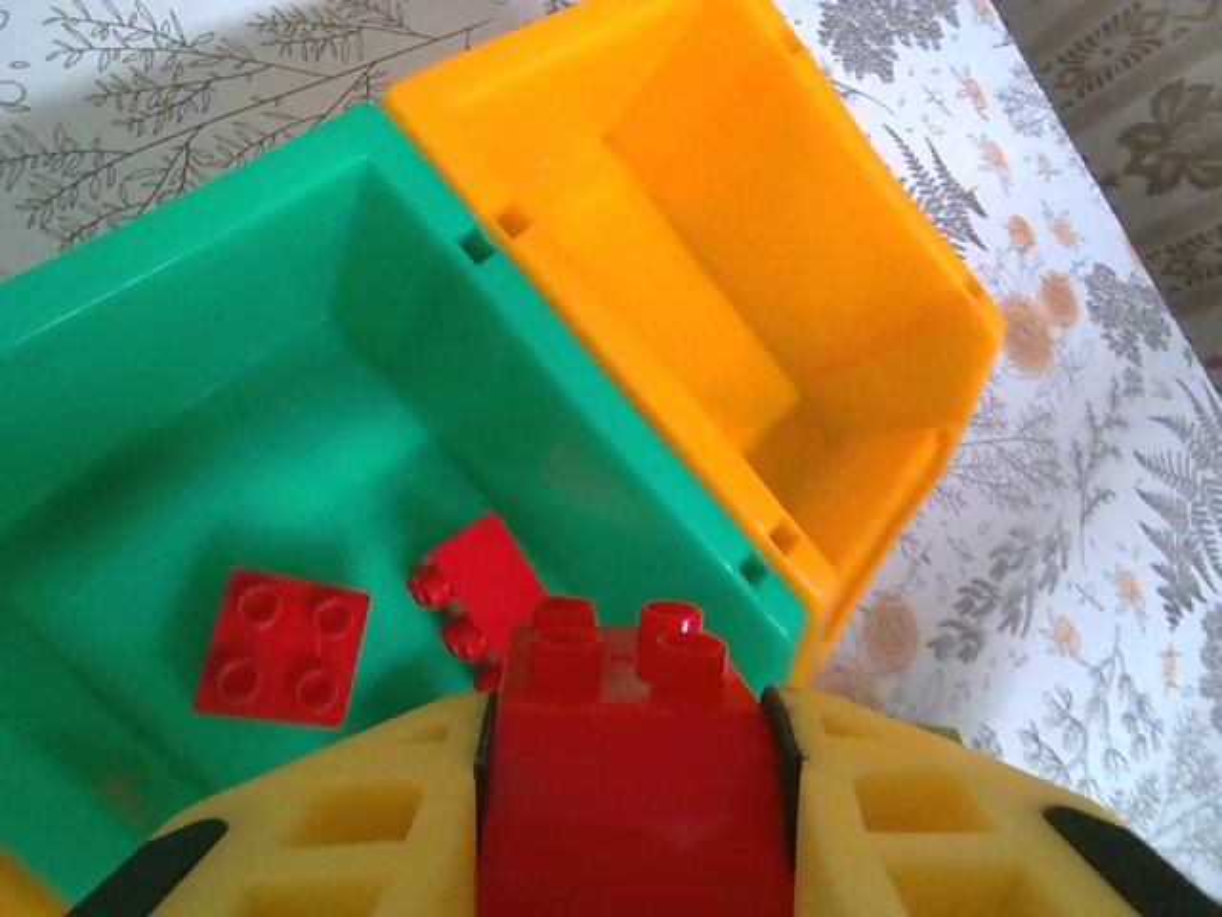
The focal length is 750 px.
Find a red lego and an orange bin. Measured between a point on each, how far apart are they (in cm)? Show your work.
Red lego: pixel (287, 639), depth ≈ 16.7 cm
Orange bin: pixel (659, 153), depth ≈ 25.0 cm
Difference in the image plane ≈ 16.9 cm
Depth difference = 25.0 - 16.7 = 8.3 cm
Distance = √(difference in the image plane² + depth difference²) = √(16.9² + 8.3²) = 18.8 cm
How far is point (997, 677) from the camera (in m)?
0.301
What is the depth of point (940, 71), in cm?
37.3
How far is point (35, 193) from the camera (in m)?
0.183
